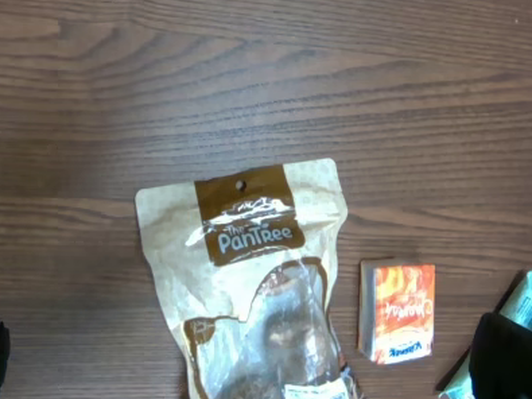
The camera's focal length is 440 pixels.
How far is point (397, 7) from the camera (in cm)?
34.8
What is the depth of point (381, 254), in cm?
35.5
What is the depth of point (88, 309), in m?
0.312
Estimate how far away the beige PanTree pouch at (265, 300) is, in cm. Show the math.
Actual size ~ 12.5 cm
Opposite edges: (165, 315), (330, 291)
Size in the image = sqrt((330 - 165)**2 + (315 - 291)**2) = 167 px
Depth = focal length * actual size / size in the image = 440 * 12.5 / 167 = 32.9 cm
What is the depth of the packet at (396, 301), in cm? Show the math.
Actual size ~ 7.7 cm
Opposite edges: (395, 362), (397, 262)
Size in the image = sqrt((397 - 395)**2 + (362 - 262)**2) = 100 px
Depth = focal length * actual size / size in the image = 440 * 7.7 / 100 = 33.9 cm
